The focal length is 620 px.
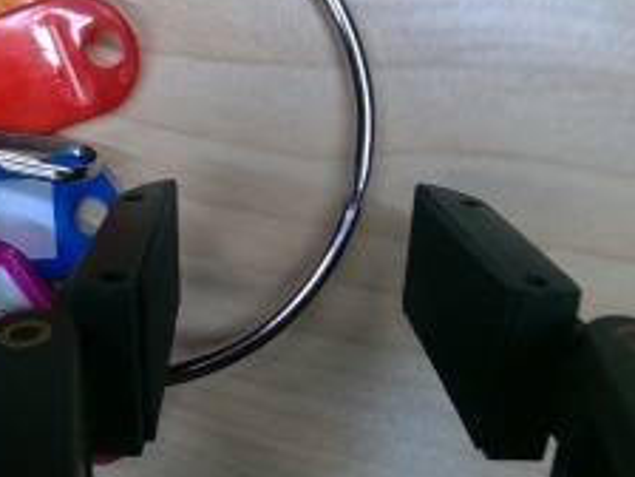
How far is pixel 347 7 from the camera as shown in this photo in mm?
110

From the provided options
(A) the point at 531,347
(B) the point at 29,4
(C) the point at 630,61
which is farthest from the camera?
(C) the point at 630,61

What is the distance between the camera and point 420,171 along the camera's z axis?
0.117 m

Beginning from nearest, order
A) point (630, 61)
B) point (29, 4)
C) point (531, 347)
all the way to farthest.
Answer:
point (531, 347)
point (29, 4)
point (630, 61)

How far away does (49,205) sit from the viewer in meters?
0.102

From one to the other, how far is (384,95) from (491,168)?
2.4cm

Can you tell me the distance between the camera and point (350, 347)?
12.1 cm

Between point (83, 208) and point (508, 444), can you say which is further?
point (83, 208)

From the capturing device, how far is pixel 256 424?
4.79 inches

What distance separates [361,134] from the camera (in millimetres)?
112

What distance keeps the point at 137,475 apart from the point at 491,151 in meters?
0.093

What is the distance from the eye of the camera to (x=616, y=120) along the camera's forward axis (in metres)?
0.120

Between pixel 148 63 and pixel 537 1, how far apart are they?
0.071 meters

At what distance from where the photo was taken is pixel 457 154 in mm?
117

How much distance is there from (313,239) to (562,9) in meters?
0.061

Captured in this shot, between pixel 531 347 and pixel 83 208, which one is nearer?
pixel 531 347

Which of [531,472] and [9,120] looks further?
[531,472]

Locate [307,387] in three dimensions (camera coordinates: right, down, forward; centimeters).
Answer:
(-0.2, 2.9, 12.2)

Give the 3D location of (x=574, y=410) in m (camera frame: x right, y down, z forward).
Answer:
(0.028, 0.019, 0.074)

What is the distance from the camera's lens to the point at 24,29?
9.6 centimetres

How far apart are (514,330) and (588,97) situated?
0.208 feet

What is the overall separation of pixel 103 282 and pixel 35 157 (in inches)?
1.61

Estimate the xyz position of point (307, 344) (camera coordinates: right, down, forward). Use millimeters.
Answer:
(-2, 20, 120)
